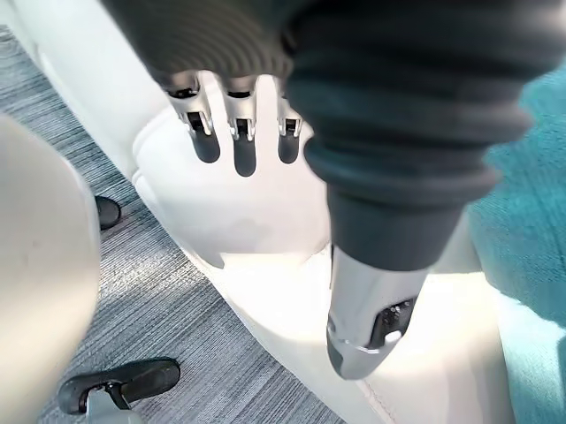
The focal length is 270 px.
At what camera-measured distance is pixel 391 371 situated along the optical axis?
21.3cm

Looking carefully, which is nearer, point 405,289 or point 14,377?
point 405,289

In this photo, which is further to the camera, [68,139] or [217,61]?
[68,139]

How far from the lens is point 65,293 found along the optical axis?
17.7 centimetres

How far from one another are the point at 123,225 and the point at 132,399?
0.340 metres

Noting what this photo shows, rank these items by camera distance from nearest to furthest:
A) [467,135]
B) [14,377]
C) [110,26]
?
[467,135] → [14,377] → [110,26]

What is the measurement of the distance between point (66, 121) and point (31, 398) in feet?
1.948

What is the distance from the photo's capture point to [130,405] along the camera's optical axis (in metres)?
0.511

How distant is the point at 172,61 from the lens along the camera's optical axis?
0.075 m

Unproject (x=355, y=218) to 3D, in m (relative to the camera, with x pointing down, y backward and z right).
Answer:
(0.000, -0.063, 0.015)

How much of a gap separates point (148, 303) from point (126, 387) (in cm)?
15.3

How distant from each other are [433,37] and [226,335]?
0.677 metres

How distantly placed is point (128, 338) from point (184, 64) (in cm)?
62.6

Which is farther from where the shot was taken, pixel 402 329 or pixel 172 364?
pixel 172 364

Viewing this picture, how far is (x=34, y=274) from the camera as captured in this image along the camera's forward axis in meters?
0.157

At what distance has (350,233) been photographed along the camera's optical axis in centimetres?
6.5

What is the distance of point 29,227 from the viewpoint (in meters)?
0.159

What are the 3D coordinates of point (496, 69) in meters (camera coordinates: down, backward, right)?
(-0.025, -0.045, 0.035)

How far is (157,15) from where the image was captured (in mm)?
61

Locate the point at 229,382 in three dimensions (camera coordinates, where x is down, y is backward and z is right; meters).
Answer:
(0.376, -0.615, -0.139)

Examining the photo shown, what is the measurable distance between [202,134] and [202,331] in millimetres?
561

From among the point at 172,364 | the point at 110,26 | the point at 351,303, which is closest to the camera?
the point at 351,303

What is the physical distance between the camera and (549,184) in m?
0.165
